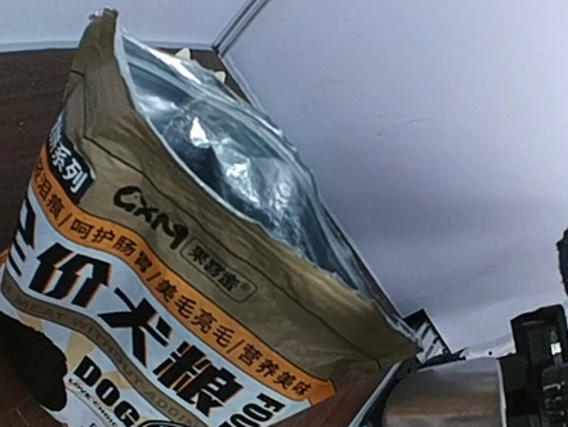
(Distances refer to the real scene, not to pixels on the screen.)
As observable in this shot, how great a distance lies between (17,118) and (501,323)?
0.857 m

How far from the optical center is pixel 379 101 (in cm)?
76.4

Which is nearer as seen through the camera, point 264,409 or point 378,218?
point 264,409

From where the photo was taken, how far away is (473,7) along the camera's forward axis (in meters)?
0.627

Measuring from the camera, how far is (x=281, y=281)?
0.199 meters

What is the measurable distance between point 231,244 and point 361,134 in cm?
65.4

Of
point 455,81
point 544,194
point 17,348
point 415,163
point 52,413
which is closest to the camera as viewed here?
point 17,348

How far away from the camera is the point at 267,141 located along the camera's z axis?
0.756 ft

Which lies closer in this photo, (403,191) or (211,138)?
(211,138)

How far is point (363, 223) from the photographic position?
83.8 centimetres

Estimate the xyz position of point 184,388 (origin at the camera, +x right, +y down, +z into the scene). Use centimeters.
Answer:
(-5.8, 9.7, 22.7)

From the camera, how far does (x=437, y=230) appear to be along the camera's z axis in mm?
758

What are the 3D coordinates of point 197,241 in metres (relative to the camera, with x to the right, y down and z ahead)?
(-0.040, 0.013, 0.197)

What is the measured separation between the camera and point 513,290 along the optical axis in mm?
698

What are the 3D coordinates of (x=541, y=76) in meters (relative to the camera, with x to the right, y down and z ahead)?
(0.407, -0.233, 0.592)

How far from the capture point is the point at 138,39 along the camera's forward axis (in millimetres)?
750

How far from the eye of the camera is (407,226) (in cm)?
78.9

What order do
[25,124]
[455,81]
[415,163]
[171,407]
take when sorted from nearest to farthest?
1. [171,407]
2. [25,124]
3. [455,81]
4. [415,163]

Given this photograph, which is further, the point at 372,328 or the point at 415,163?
the point at 415,163

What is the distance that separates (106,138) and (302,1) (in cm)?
75.0

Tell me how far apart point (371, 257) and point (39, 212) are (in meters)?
0.722

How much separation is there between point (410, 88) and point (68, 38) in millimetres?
592

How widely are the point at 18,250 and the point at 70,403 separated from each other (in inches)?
5.39
